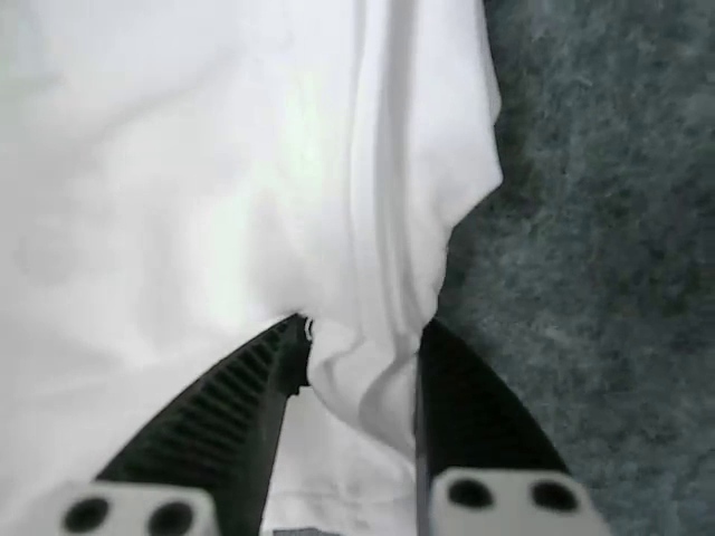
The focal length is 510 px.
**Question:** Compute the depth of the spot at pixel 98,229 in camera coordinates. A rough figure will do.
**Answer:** The spot at pixel 98,229 lies at roughly 0.12 meters from the camera.

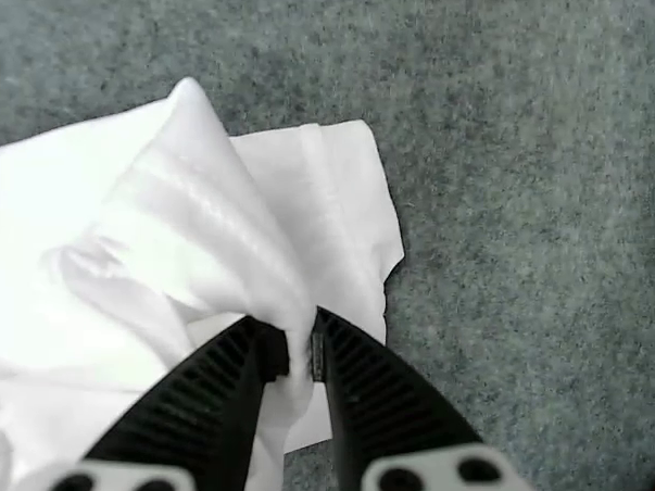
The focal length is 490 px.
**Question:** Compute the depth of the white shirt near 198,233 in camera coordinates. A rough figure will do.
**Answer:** The white shirt near 198,233 lies at roughly 0.13 meters from the camera.

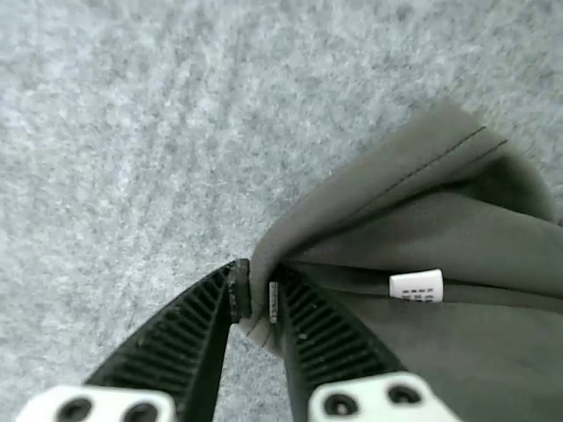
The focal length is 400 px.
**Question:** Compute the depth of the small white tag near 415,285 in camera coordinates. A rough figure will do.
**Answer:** The small white tag near 415,285 lies at roughly 0.14 meters from the camera.

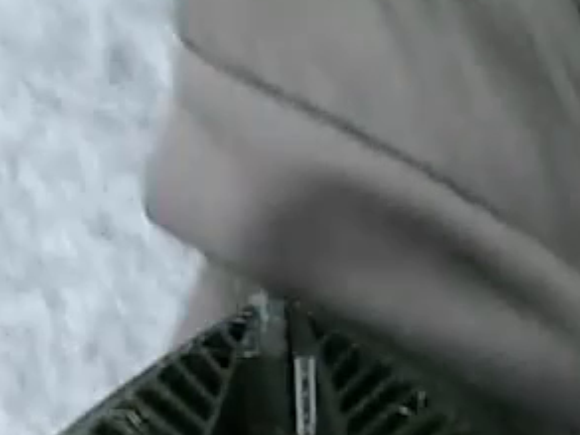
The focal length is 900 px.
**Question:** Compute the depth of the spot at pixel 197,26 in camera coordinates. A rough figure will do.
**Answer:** The spot at pixel 197,26 lies at roughly 0.14 meters from the camera.

